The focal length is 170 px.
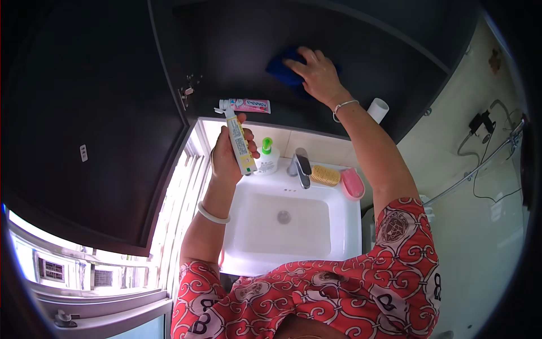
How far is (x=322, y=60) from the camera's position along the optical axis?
0.984 ft

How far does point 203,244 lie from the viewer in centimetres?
30.3

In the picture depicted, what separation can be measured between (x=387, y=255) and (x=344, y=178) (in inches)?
19.81

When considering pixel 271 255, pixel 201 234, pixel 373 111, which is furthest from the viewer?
pixel 271 255

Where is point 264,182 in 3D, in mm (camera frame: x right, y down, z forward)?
(-16, 62, 692)

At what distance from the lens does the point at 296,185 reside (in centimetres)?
70.6

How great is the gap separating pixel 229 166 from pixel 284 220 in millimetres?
475

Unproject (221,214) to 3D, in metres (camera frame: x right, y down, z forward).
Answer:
(-0.097, 0.099, 0.342)

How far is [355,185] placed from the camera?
0.646 metres

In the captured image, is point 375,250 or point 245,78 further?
point 245,78

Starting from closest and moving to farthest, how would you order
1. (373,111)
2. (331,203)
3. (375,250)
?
(375,250), (373,111), (331,203)

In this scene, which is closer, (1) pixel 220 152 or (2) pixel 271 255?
(1) pixel 220 152

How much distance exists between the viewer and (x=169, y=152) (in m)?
0.352

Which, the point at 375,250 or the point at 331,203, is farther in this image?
the point at 331,203

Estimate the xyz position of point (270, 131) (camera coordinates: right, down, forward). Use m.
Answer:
(0.008, -0.126, 0.631)

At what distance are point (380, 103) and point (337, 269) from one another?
16.23 inches

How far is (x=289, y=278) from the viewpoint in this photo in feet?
0.974

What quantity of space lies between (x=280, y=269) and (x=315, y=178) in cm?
36.2

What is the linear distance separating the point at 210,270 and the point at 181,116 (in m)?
0.344

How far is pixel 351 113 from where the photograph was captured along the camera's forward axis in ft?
0.986

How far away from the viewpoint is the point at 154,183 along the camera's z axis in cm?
31.3

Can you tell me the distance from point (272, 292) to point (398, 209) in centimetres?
25.3

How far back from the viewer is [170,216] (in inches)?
24.36
